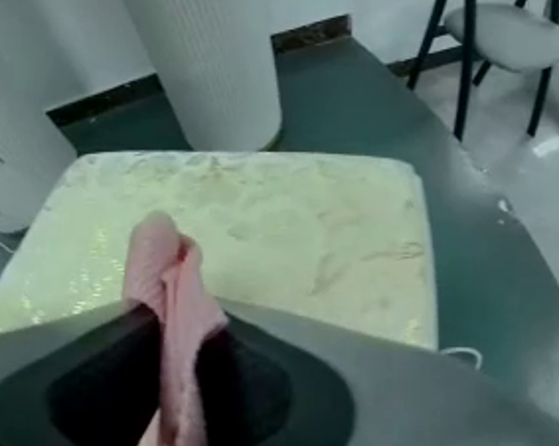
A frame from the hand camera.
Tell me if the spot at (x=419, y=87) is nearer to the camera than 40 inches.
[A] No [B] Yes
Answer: [A]
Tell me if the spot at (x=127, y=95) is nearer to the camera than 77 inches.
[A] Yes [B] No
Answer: [A]
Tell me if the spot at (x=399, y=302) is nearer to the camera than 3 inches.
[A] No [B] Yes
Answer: [A]
